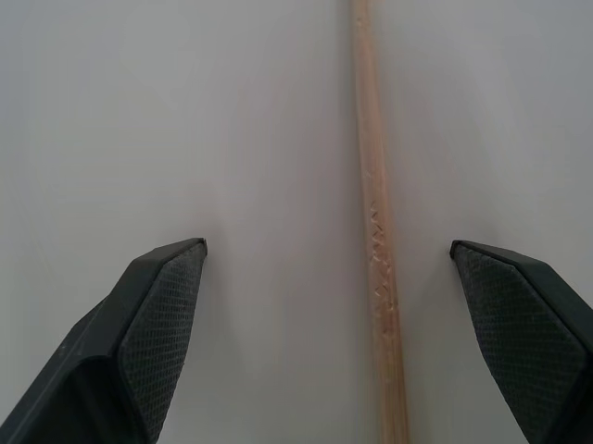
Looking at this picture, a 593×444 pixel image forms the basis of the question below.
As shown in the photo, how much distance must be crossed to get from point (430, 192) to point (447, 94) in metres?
0.034

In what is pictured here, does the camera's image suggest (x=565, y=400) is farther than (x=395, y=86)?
No

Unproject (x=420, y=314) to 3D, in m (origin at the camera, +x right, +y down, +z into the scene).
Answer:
(0.034, 0.025, 0.100)

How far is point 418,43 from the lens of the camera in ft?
0.394

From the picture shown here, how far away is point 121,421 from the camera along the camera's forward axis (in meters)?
0.061

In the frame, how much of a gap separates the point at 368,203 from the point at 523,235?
47 mm

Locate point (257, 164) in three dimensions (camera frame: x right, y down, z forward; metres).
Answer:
(-0.012, -0.018, 0.113)

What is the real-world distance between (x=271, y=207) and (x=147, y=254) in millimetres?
41

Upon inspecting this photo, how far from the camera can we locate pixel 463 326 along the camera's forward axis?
99 mm

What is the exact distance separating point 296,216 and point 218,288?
0.030m

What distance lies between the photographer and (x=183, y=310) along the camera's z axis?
0.084 m

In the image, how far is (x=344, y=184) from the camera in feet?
0.358

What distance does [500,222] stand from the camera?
10.7 centimetres

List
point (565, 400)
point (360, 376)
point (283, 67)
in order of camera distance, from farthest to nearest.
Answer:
point (283, 67) → point (360, 376) → point (565, 400)

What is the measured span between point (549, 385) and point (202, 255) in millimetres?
82

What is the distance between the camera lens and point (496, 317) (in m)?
0.079

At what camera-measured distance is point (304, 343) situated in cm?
10.0

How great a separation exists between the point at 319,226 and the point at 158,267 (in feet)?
0.161

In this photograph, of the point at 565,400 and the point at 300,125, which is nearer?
the point at 565,400

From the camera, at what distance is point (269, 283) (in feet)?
0.342

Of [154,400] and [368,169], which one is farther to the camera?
[368,169]

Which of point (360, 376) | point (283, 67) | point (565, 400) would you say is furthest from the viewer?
point (283, 67)

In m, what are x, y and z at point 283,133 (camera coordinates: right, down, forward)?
(-0.004, -0.028, 0.114)
